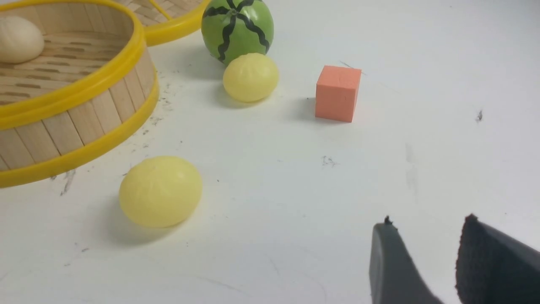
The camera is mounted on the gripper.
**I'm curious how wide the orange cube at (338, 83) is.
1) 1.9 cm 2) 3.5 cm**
2) 3.5 cm

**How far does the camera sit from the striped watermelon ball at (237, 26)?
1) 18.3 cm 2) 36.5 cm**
2) 36.5 cm

